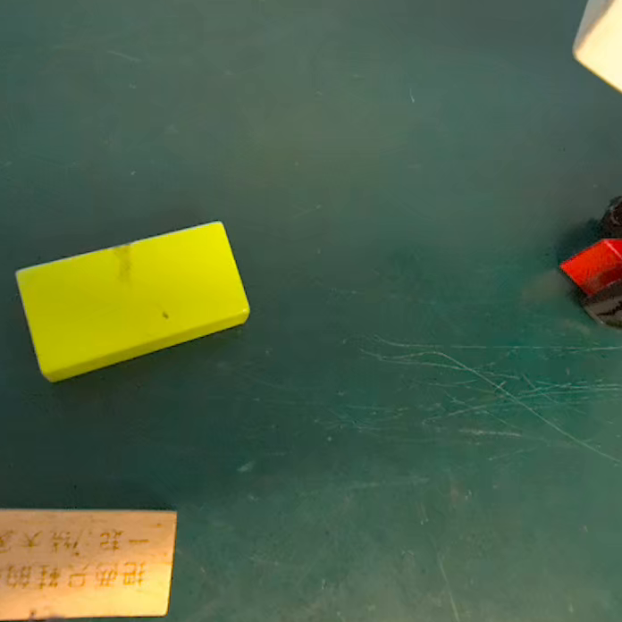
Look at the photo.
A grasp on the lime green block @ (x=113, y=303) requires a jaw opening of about 0.031 meters.
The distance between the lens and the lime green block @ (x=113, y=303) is 0.175 meters.
